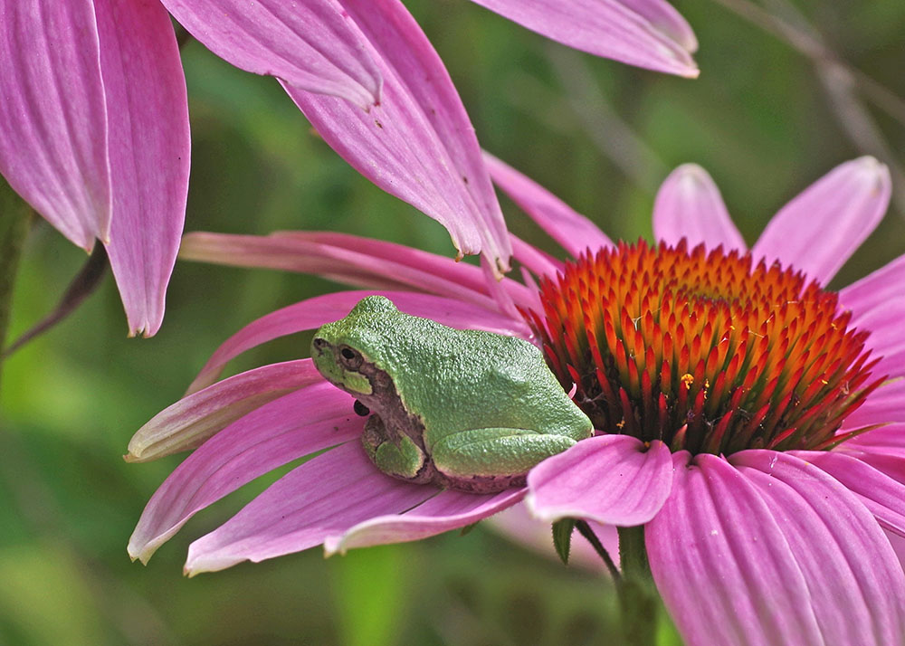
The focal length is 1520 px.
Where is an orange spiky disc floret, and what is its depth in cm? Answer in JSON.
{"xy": [702, 348], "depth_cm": 16.4}
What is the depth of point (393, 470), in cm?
14.5
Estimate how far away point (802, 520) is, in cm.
14.0
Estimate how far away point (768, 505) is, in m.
0.143
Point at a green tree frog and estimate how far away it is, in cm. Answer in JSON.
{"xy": [447, 399], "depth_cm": 14.6}
